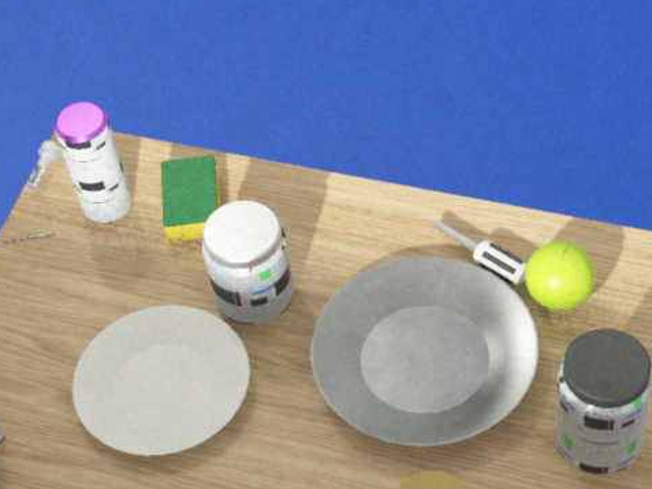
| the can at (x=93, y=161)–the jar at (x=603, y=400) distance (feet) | 1.9 |
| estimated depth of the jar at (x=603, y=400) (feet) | 4.2 |
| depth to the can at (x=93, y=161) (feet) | 5.0 |
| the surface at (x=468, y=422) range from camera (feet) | 4.6 |
